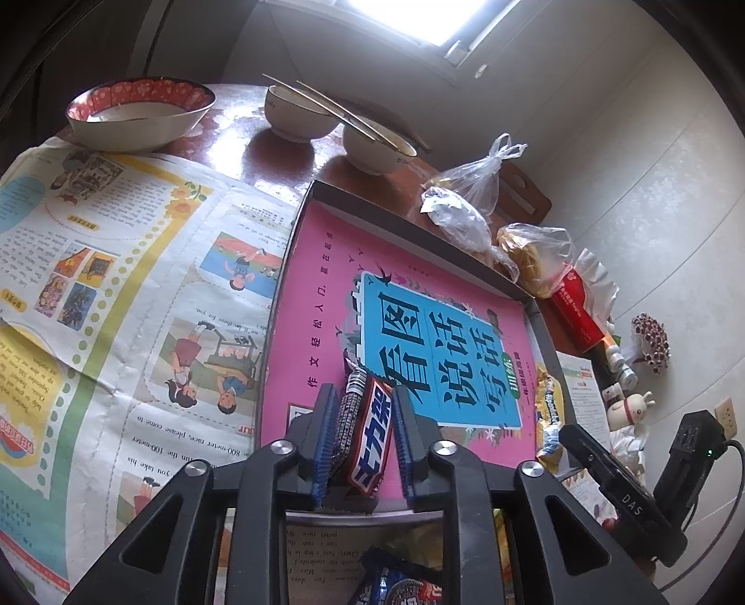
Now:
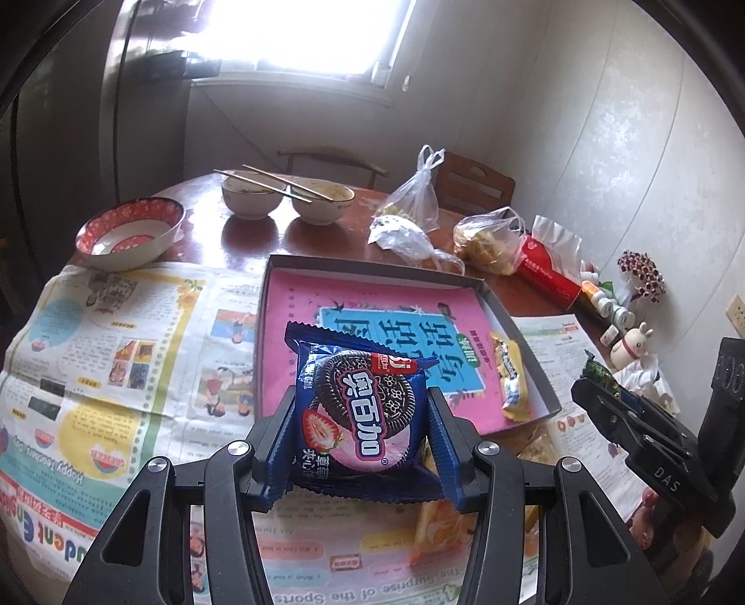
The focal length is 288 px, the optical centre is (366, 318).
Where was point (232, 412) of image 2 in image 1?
[207, 403]
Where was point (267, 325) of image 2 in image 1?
[288, 275]
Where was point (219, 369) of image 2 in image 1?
[199, 324]
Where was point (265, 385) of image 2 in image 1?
[270, 370]
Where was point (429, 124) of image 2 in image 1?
[487, 119]
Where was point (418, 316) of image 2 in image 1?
[469, 319]
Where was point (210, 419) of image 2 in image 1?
[170, 408]
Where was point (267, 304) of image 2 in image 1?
[295, 244]
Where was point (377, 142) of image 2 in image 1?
[429, 116]
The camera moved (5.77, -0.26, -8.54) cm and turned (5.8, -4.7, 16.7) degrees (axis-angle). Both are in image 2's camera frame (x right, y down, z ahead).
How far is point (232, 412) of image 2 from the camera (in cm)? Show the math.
Match in image 1: (207, 403)
Lens distortion: too large to triangulate
Estimated depth ~ 20.7 cm
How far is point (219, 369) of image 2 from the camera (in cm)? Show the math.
Match in image 1: (199, 324)
Lens distortion: too large to triangulate
Estimated depth ~ 23.1 cm
